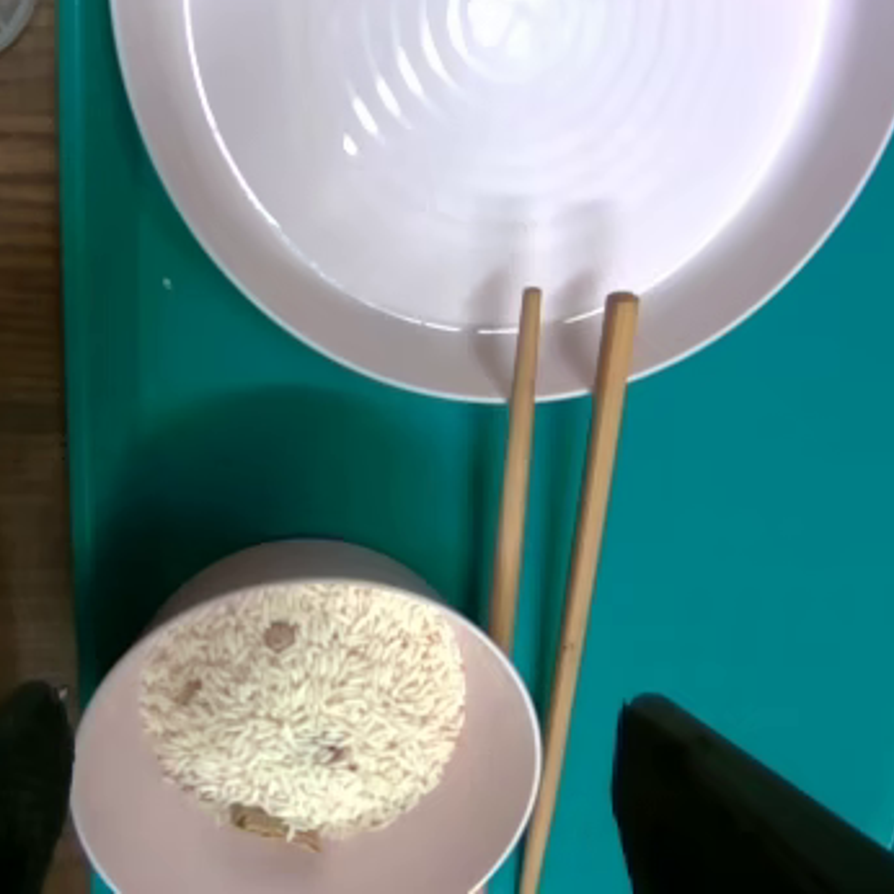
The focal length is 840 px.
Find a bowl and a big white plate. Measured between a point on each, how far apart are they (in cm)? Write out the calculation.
Bowl: pixel (156, 843), depth ≈ 23.2 cm
Big white plate: pixel (450, 133), depth ≈ 20.6 cm
Gap across the image ≈ 20.3 cm
Depth gap = 23.2 - 20.6 = 2.6 cm
Total distance = √(gap across the image² + depth gap²) = √(20.3² + 2.6²) = 20.5 cm
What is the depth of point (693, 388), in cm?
23.9
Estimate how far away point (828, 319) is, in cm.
23.7
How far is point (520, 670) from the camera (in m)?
0.26
